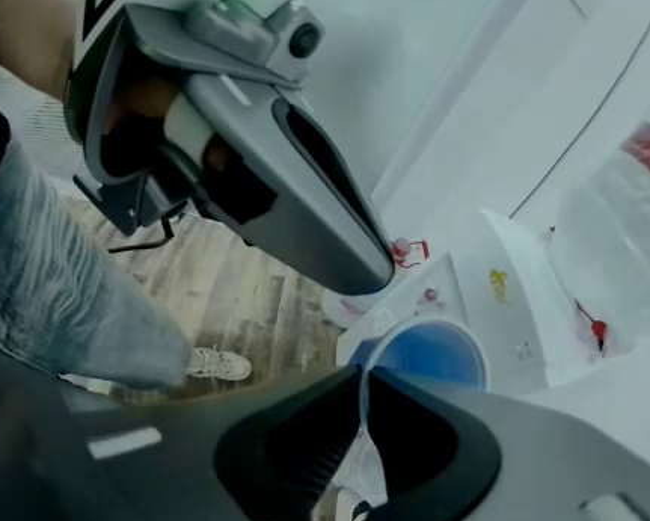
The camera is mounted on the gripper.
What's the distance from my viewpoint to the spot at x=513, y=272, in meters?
Roughly 0.236 meters.
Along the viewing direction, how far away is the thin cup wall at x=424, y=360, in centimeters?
Roughly 12.9 centimeters.
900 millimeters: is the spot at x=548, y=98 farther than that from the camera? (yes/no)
No.
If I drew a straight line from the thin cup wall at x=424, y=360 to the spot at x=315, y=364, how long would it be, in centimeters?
Roughly 86.1 centimeters.
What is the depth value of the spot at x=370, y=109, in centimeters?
Roughly 65.8 centimeters.
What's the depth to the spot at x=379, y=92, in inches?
Roughly 23.9 inches.
